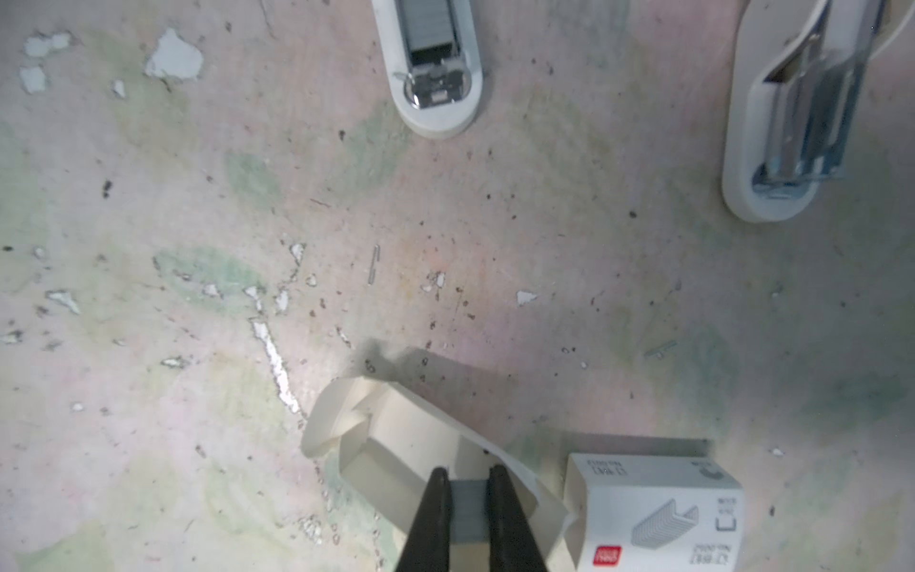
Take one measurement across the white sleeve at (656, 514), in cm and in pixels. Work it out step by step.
Real size ≈ 5.5 cm
Edges: (577, 511), (743, 518)
Size in pixels = √((743 − 577)² + (518 − 511)²) = 166 px
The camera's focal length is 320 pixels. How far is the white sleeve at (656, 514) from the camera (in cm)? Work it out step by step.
Distance = focal length × real size / size in pixels = 320 × 5.5 / 166 = 10.6 cm
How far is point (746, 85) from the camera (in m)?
0.10
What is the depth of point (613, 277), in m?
0.11
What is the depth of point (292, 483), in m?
0.11
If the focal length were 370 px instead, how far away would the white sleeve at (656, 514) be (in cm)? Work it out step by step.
Distance = focal length × real size / size in pixels = 370 × 5.5 / 166 = 12.3 cm
